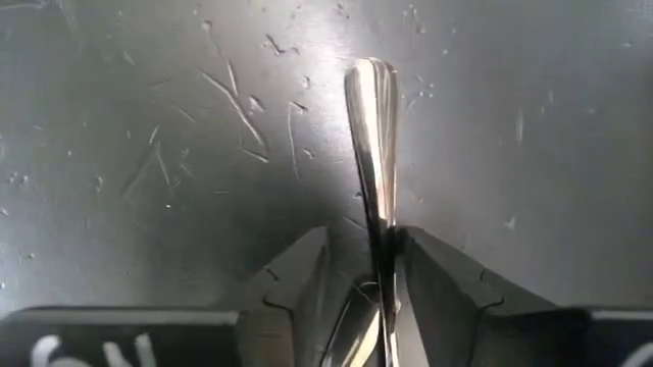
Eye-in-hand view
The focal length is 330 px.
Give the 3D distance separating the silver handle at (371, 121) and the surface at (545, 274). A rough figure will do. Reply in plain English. Roughly 3 inches in a straight line.
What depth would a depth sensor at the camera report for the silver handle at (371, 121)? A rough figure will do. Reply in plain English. 4 inches.
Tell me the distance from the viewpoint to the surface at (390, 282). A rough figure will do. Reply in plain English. Maybe 4 inches.
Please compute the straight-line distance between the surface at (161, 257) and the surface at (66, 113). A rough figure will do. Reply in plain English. It comes to 2 inches.
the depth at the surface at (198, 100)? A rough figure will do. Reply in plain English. Somewhere near 3 inches.
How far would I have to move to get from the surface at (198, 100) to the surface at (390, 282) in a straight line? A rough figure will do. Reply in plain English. 3 inches or so.
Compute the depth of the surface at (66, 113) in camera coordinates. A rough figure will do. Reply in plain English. Maybe 3 inches.
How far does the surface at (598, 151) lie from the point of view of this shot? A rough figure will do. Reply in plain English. That's 4 inches.
